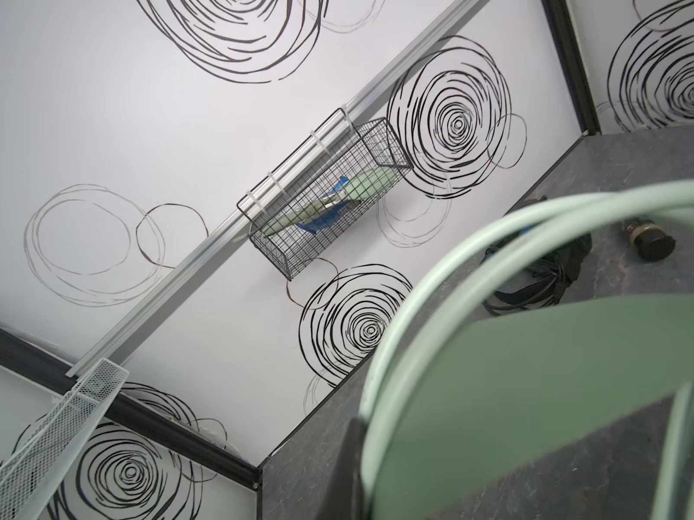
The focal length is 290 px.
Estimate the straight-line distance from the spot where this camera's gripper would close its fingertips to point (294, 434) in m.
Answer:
0.702

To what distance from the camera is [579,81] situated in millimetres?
668

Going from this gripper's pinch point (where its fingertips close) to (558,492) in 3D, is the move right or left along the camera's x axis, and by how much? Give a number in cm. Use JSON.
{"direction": "right", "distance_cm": 23.6}

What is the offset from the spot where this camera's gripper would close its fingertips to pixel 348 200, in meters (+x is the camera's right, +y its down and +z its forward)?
(-0.003, -0.138, 0.362)

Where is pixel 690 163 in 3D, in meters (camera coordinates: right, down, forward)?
(0.598, -0.158, 0.457)

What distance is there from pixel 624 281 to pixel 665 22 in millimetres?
481

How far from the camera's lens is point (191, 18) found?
0.494 metres

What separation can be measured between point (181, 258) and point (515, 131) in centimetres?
80.0

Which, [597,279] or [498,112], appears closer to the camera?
[597,279]

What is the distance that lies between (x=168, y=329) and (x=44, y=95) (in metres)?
0.404

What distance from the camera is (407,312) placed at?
0.315ft

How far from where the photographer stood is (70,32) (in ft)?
1.536

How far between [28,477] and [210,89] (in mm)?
575

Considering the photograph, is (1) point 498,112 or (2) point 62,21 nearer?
(2) point 62,21

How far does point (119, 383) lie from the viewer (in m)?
0.532

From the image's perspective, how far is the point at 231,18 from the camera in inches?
19.92

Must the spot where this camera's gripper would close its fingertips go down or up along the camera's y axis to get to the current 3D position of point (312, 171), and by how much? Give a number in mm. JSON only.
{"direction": "up", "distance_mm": 211}

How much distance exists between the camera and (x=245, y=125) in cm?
55.3

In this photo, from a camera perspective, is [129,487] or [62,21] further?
[129,487]

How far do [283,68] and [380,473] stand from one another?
0.617 metres

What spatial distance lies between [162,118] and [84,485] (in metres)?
0.566

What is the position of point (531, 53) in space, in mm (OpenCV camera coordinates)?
(434, -451, 649)

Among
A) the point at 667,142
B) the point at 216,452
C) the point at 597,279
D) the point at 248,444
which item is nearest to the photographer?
the point at 597,279

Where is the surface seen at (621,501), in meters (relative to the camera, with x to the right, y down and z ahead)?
(0.284, 0.234, 0.272)

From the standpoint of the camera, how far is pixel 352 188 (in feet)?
1.460

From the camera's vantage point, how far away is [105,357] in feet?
1.849

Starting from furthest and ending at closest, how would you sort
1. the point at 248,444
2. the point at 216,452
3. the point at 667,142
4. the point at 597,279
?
the point at 248,444 → the point at 216,452 → the point at 667,142 → the point at 597,279
